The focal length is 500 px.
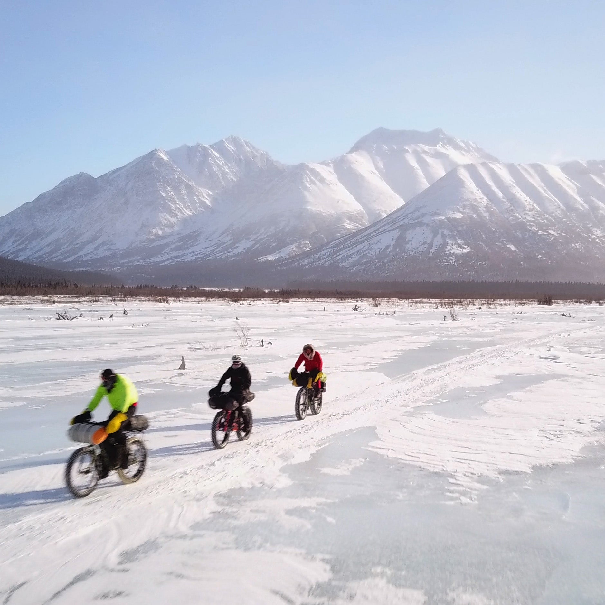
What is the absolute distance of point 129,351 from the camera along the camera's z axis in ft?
63.8

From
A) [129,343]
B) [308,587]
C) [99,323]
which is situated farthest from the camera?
[99,323]

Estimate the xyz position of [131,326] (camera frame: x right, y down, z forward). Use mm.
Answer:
(-9913, 1416, 29078)

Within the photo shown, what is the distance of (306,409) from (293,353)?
31.2 ft

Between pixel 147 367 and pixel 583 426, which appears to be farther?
pixel 147 367

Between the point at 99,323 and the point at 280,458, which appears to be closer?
the point at 280,458

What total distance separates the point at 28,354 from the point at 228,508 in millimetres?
15533

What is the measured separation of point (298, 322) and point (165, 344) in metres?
14.7

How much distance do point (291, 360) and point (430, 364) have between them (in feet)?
16.0

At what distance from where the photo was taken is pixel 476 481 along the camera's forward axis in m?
6.93

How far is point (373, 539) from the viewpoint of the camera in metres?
5.31

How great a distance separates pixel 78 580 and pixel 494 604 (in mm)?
3617

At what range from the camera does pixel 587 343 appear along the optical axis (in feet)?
78.4

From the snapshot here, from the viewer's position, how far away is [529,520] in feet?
19.1

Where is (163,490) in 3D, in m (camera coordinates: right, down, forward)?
(-1.77, 2.39, 6.40)

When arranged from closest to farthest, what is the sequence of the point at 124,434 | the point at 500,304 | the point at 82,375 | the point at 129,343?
the point at 124,434
the point at 82,375
the point at 129,343
the point at 500,304

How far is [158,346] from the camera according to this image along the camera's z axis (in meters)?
21.0

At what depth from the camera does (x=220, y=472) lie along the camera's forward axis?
279 inches

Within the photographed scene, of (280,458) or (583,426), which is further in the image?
(583,426)

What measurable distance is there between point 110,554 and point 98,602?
0.70 metres

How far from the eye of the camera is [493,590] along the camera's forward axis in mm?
4453

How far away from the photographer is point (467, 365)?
16828 millimetres

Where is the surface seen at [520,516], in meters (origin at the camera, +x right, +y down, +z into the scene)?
(2.56, 2.52, 5.90)
